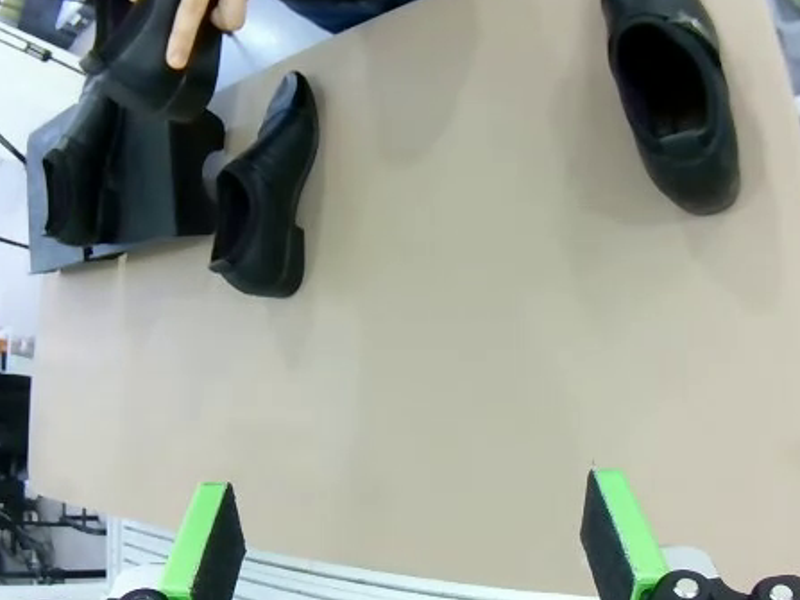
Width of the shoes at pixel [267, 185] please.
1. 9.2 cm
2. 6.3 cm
1
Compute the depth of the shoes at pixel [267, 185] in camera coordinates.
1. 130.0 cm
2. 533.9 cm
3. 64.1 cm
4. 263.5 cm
3
